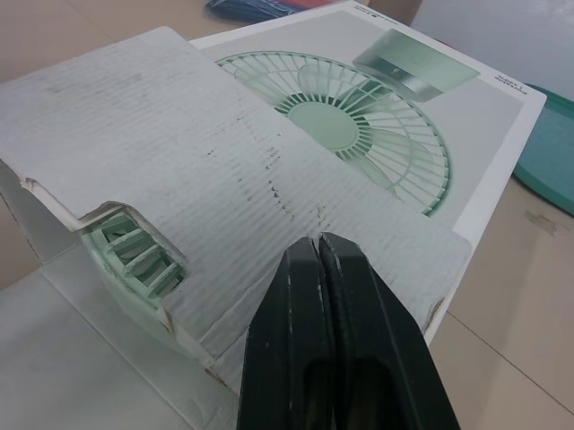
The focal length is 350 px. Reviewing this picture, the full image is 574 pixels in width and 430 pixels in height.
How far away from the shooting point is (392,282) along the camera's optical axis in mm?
104

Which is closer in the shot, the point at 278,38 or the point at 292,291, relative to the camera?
the point at 292,291

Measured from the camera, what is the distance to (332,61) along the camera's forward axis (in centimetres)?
18.1

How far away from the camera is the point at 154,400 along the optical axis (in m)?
0.14

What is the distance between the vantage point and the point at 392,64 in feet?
0.64

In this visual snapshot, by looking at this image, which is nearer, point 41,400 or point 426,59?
point 41,400

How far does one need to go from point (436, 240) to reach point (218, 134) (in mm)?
84

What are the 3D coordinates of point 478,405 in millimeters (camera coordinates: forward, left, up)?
(179, -99, -97)

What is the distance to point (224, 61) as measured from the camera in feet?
0.53

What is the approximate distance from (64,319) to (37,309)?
1.3cm

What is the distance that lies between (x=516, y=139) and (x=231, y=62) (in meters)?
0.14

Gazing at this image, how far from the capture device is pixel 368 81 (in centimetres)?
17.6

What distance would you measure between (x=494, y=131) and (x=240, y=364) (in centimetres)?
16.3

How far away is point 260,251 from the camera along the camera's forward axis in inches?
3.99

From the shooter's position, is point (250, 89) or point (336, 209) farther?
point (250, 89)

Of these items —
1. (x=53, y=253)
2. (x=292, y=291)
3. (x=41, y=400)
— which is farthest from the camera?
(x=53, y=253)

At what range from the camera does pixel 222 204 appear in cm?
10.9

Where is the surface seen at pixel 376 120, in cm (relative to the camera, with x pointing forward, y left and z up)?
(15.5, -3.9, 4.3)

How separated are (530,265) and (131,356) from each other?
27.0 cm

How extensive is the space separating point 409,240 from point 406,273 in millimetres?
13

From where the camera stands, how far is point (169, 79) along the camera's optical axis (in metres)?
0.14

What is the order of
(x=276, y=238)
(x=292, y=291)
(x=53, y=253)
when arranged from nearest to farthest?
(x=292, y=291)
(x=276, y=238)
(x=53, y=253)

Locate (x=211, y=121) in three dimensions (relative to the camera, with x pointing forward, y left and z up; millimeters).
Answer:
(128, 28, 35)
